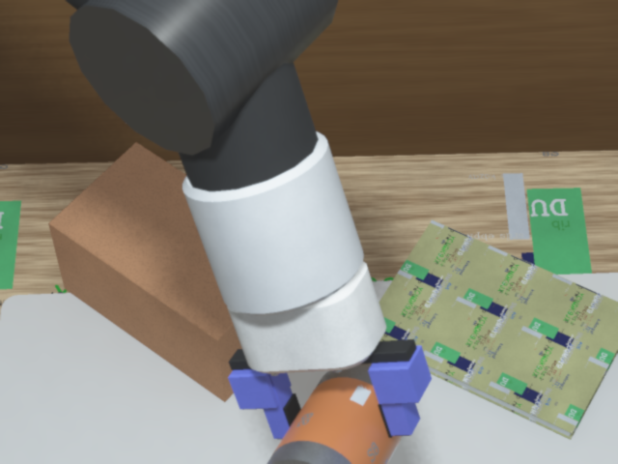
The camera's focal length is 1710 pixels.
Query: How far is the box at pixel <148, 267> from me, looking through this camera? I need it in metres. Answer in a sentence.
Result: From the lens, the box at pixel <148, 267> is about 1.21 meters away.
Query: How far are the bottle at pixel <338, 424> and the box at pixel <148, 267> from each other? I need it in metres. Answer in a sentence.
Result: The straight-line distance between the bottle at pixel <338, 424> and the box at pixel <148, 267> is 0.42 meters.
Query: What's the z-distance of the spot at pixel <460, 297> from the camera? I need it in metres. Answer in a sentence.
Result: The distance from the camera to the spot at pixel <460, 297> comes out to 1.28 meters.
